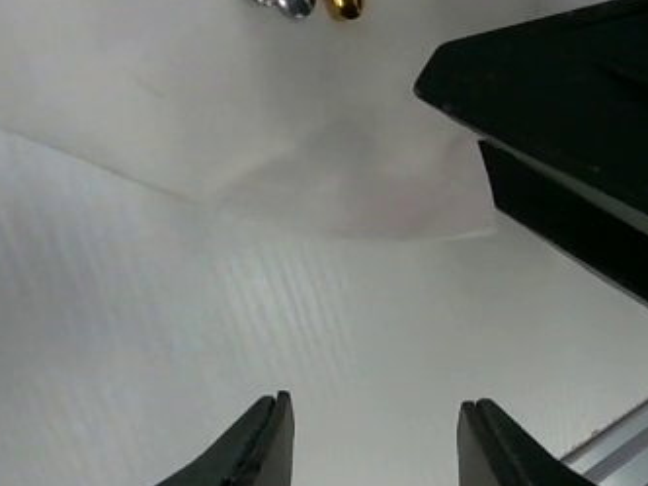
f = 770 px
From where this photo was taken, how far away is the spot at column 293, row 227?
The spot at column 293, row 227 sits about 0.238 m away.

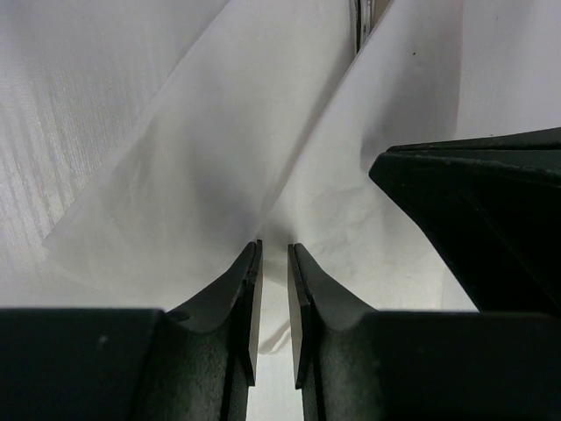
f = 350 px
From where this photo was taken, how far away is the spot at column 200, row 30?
The spot at column 200, row 30 sits about 0.113 m away.

